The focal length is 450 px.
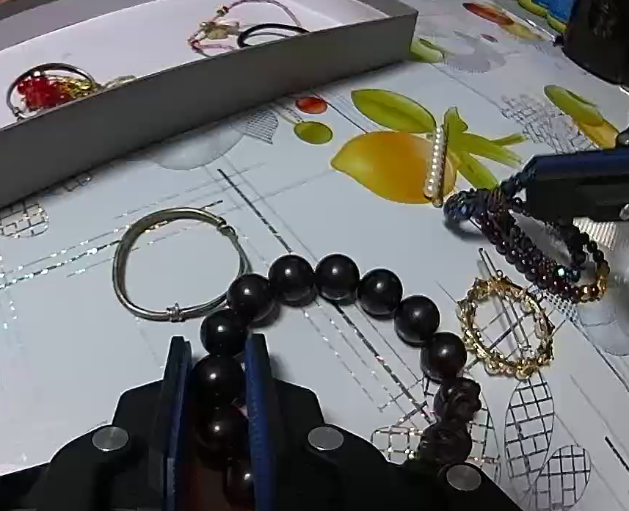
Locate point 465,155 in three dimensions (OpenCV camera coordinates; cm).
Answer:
(8.0, -5.0, 22.2)

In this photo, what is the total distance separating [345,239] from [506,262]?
69mm

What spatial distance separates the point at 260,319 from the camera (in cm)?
14.3

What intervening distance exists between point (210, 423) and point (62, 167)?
4.86 inches

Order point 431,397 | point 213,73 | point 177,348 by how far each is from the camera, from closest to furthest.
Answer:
1. point 177,348
2. point 431,397
3. point 213,73

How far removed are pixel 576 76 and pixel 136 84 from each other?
15.26 inches

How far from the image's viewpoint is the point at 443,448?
0.383 feet

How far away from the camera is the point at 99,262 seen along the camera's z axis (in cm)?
14.7

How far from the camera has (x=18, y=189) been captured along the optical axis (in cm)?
15.3

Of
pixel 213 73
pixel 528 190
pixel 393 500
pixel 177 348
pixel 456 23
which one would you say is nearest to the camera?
pixel 393 500

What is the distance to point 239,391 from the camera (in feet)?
0.39

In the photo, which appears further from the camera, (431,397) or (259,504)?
(431,397)

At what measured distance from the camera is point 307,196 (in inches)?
7.24

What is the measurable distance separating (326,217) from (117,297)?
8.5 cm

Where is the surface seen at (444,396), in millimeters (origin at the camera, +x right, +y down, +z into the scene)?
(41, 42, 131)

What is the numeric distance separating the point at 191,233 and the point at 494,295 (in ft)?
0.39

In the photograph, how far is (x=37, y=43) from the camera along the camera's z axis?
0.25 m

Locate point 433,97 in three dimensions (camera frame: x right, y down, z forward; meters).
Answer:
(0.076, -0.095, 0.260)

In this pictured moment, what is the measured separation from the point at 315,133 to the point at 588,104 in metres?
0.26

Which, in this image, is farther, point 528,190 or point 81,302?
point 528,190

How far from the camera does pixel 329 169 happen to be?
0.649 feet

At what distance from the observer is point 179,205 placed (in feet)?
0.56
